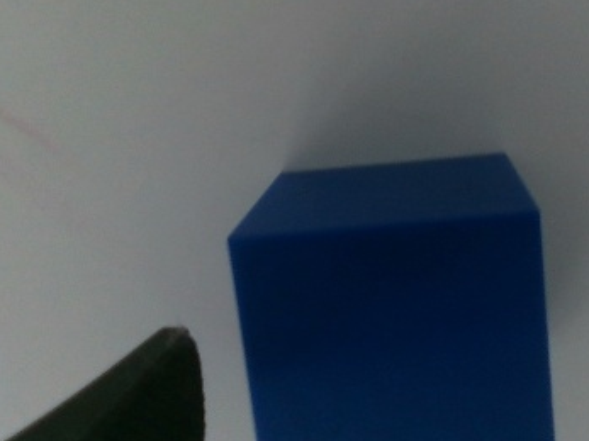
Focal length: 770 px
gripper-frame offset to the blue cube at (x=386, y=253): 0.3 inches left, 0.6 inches up and 0.5 inches forward
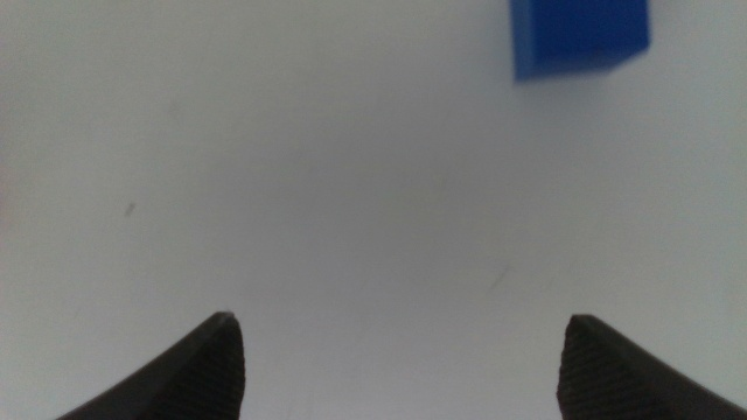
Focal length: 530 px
gripper-frame offset to the blue cube at (x=577, y=35): 3.2 inches right, 2.4 inches up and 5.6 inches forward
